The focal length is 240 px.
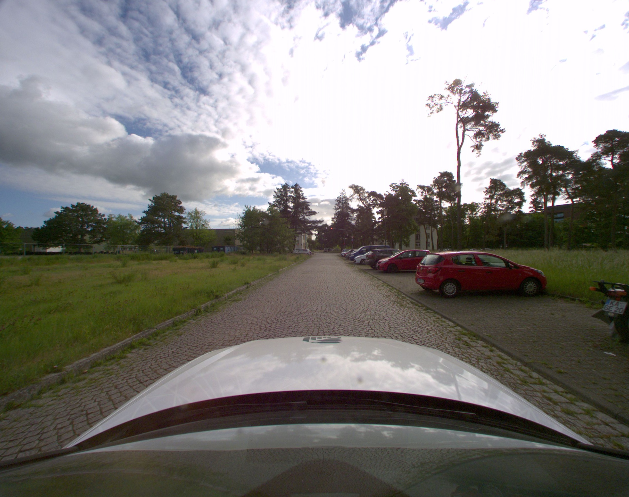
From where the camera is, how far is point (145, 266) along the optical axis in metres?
20.9

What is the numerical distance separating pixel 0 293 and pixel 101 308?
567 cm

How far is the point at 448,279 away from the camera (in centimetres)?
772

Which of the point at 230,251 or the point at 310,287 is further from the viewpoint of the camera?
the point at 230,251

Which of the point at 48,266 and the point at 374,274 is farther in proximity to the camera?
the point at 48,266

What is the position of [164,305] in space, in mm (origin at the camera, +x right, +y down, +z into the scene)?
(-3816, 1434, 5832)

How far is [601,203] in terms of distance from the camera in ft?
158

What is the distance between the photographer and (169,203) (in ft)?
236

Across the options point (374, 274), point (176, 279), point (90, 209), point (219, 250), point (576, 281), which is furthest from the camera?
point (90, 209)

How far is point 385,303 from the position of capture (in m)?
6.68

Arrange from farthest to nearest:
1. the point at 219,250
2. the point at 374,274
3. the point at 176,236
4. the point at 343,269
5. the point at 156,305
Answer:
the point at 176,236 → the point at 219,250 → the point at 343,269 → the point at 374,274 → the point at 156,305

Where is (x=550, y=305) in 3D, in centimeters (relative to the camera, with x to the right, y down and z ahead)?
(616, 154, 625)

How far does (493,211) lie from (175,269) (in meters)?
82.8

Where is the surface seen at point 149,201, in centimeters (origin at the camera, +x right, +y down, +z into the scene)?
(-5058, -1344, 7019)

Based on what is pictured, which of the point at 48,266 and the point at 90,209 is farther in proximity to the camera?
the point at 90,209

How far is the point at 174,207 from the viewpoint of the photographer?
76.6m

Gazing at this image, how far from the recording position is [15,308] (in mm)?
5789

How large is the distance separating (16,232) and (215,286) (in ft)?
401

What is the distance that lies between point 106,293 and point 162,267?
1383 centimetres

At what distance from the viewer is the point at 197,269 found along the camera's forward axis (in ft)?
53.3

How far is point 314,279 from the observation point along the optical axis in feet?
39.9

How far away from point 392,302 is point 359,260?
17544mm

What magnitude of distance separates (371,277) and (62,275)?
1785 cm
